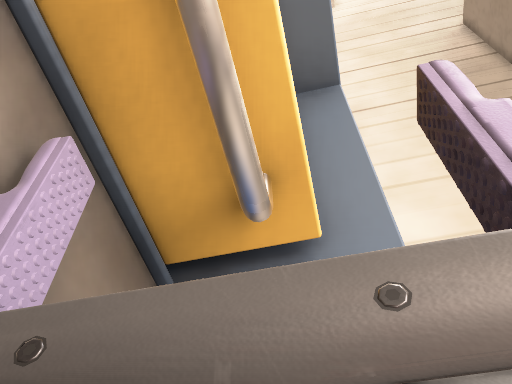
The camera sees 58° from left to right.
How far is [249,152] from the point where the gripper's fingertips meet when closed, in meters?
0.016

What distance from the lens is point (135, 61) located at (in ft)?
0.574

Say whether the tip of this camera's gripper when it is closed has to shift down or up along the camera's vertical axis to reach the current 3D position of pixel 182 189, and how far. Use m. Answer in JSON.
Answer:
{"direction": "down", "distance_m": 0.020}

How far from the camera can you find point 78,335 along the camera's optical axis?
6.5cm

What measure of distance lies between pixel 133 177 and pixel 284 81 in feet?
0.264

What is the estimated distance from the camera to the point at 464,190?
11.5 centimetres

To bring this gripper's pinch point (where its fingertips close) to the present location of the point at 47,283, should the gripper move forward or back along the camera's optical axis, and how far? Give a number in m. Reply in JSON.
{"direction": "back", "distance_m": 0.028}

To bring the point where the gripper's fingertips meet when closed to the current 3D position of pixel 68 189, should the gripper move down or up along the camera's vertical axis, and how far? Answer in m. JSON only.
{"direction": "down", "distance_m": 0.020}

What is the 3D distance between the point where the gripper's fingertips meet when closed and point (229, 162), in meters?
0.020

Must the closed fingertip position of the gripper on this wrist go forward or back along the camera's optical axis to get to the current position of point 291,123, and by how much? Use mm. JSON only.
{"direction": "forward", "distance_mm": 41}

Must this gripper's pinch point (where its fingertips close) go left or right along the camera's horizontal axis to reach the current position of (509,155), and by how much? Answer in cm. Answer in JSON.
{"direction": "right", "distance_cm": 5.7}

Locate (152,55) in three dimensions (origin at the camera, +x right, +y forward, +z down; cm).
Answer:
(-3.9, 17.4, -5.1)

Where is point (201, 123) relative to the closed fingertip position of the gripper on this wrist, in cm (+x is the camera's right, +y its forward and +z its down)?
(-1.9, 4.1, -0.7)

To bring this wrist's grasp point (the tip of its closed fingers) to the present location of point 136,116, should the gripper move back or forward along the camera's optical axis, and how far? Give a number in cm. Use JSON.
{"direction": "forward", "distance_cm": 3.8}

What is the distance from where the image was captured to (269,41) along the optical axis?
6.75 inches

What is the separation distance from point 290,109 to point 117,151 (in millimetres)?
76

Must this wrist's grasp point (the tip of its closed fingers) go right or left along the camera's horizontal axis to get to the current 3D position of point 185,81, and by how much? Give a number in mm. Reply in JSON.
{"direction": "left", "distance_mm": 23}

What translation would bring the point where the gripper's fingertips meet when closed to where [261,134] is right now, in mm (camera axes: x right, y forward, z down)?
(6, 44, -3)

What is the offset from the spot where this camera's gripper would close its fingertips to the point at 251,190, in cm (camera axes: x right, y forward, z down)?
(0.2, 2.2, 2.0)

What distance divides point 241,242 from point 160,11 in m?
0.116
